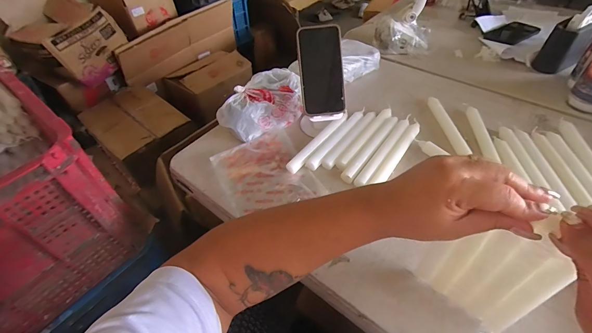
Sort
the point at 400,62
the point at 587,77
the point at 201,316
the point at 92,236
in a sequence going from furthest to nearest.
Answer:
the point at 400,62 → the point at 587,77 → the point at 92,236 → the point at 201,316

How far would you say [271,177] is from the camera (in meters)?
0.55

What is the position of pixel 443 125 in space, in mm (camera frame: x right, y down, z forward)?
(298, -83, 613)

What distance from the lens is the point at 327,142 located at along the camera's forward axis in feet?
1.95

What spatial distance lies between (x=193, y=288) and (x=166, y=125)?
3.545ft

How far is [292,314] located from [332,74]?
769 mm

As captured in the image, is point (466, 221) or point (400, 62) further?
point (400, 62)

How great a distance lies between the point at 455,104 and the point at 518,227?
19.92 inches

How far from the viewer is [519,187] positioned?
0.24 metres

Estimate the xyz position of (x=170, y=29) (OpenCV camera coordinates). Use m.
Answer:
(-0.664, -0.722, 1.606)

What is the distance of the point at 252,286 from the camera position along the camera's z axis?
29.7 cm

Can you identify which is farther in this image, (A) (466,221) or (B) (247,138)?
(B) (247,138)

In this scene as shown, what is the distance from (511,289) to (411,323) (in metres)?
0.13

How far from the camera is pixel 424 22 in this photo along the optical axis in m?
0.97

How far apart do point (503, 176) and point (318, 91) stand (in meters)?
0.40

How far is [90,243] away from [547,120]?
92.8cm

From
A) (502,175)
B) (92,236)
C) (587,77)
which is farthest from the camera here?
(587,77)

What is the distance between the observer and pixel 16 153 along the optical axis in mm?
643

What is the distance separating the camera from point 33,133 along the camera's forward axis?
0.66 metres

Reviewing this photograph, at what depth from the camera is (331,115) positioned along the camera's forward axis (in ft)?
1.92

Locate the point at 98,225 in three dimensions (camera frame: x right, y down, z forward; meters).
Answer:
(-0.356, 0.106, 0.547)

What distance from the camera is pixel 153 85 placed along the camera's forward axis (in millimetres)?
1640

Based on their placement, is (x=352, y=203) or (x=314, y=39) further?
(x=314, y=39)
